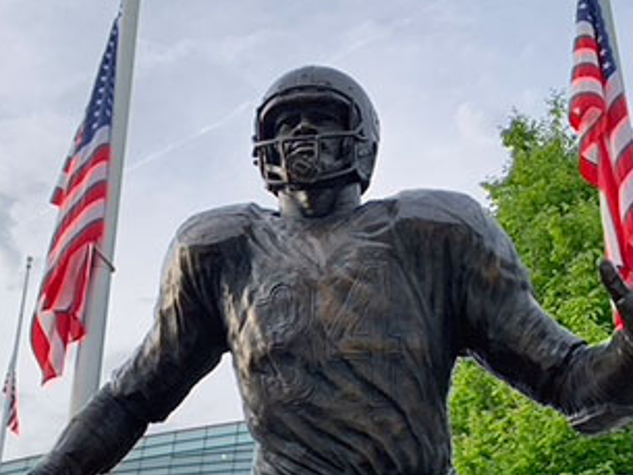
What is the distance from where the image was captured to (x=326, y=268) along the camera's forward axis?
9.21 ft

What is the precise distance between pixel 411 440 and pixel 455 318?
0.37m

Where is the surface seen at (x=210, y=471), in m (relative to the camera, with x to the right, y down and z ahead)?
(-3.85, 8.56, 41.97)

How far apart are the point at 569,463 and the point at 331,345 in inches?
446

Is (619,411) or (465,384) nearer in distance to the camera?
(619,411)

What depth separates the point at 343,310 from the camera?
2.73 m

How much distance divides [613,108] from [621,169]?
0.92 meters

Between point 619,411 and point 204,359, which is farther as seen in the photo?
point 204,359

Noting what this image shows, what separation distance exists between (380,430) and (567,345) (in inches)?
18.5

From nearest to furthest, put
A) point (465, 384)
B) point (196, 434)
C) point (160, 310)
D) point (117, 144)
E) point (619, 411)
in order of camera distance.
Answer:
1. point (619, 411)
2. point (160, 310)
3. point (117, 144)
4. point (465, 384)
5. point (196, 434)

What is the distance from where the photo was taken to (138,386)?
3.03 m

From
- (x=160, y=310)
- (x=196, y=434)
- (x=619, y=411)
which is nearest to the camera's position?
(x=619, y=411)

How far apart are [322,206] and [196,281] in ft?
1.24

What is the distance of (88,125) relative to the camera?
40.6 ft

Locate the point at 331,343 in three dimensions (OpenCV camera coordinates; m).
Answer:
(0.03, 0.25, 2.70)

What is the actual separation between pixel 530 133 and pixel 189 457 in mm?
27980

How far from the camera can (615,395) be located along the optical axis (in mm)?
2505

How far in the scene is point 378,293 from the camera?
8.99 feet

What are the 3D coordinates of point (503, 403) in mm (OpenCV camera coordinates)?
(2417, 2155, 15167)

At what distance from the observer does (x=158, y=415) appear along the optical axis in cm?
309

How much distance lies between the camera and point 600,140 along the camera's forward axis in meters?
11.0

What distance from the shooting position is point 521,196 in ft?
55.6

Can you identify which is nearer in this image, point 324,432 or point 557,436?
point 324,432
